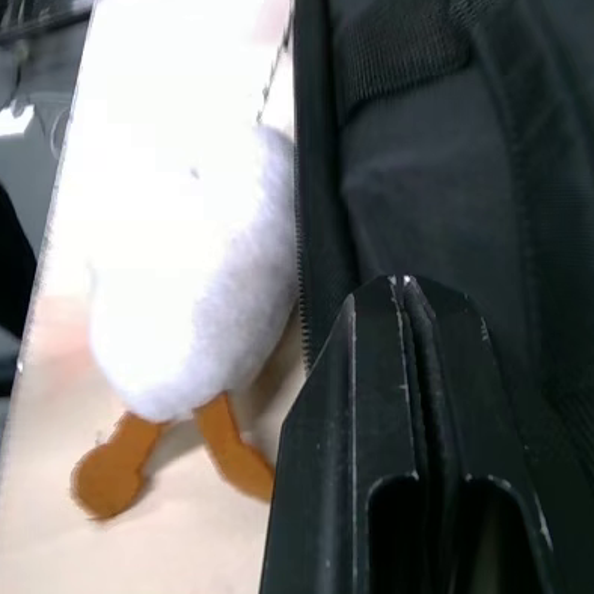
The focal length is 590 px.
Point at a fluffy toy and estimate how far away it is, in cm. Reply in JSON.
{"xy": [186, 330], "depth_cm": 13.8}
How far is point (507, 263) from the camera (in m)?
0.120
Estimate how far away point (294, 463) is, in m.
0.061
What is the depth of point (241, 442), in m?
0.141
